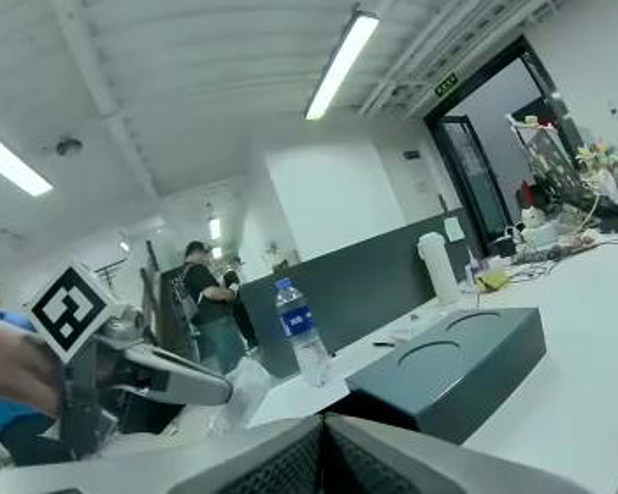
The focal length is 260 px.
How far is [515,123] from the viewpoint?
103.2 centimetres

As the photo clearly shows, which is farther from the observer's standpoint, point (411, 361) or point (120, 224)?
point (120, 224)

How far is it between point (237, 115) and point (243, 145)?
1.927 ft

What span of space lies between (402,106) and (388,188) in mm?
1599

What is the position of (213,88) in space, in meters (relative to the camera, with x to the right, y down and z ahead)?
(-0.874, -1.447, 2.213)

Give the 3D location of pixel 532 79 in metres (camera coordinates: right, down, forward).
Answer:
(2.752, -2.204, 2.449)

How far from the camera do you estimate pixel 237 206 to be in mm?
4240

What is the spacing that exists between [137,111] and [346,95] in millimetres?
2294

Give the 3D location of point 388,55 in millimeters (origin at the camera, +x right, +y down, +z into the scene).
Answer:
(835, -2119, 2540)

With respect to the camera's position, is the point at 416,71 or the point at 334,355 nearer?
the point at 334,355

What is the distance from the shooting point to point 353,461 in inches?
2.86

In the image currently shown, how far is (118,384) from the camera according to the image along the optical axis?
7.08 inches

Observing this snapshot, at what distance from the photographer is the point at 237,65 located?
6.939ft

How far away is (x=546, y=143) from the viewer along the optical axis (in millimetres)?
713

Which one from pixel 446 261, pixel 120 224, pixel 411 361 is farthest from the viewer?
pixel 120 224

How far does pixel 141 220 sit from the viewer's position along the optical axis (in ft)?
12.732

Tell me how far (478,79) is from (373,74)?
1.629 meters

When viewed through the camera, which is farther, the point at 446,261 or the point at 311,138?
the point at 311,138

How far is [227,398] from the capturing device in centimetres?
22.8

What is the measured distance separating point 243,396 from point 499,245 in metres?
1.014

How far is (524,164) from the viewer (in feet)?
10.196

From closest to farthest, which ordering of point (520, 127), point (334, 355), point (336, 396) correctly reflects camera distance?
point (336, 396) < point (334, 355) < point (520, 127)

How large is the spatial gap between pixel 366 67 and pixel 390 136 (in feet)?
3.734
